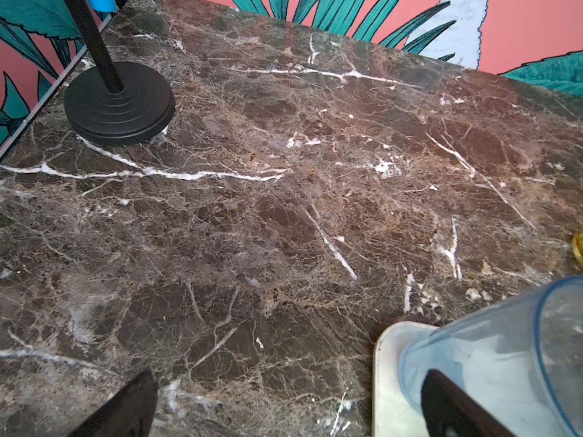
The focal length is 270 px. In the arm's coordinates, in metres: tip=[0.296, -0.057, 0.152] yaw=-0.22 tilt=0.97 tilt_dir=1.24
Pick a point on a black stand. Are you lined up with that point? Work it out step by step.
Black stand: at (118, 101)
Spot straight below the gripper: (257, 387)
Offset right in the picture ≈ -0.163 m
Offset up in the picture ≈ 0.259 m
Picture right, in the arm's axes = (cos(yaw), sin(yaw)) = (cos(-0.22), sin(-0.22)) = (0.976, -0.218)
Picture up, in the arm's axes = (-sin(yaw), cos(yaw)) = (0.218, 0.976)
Move = offset right * picture right + offset up * picture up = -0.163 * (0.976, -0.218) + 0.259 * (0.218, 0.976) = (-0.103, 0.288) m
Goal = tip + move = (0.296, -0.057) + (-0.103, 0.288) = (0.193, 0.231) m
Distance to move = sqrt((-0.103)^2 + 0.288^2) = 0.306 m
Lined up (within 0.02 m)? 0.306 >= 0.02, so no
